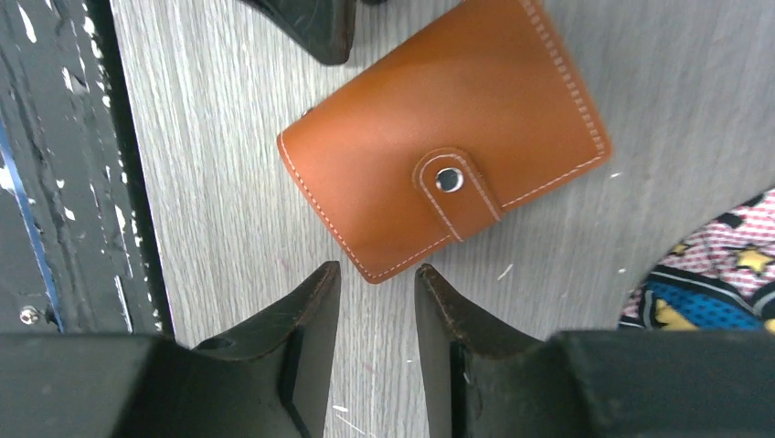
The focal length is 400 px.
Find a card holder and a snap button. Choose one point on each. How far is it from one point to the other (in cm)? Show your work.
Card holder: pixel (461, 128), depth ~ 13.6 cm
Snap button: pixel (451, 175), depth ~ 13.8 cm
Difference in the image plane ~ 1.7 cm
Depth difference = 13.8 - 13.6 = 0.2 cm
Total distance = sqrt(difference in the image plane**2 + depth difference**2) = sqrt(1.7**2 + 0.2**2) = 1.7 cm
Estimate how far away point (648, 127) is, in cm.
15.3
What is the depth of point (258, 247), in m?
0.20
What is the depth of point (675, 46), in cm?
14.3
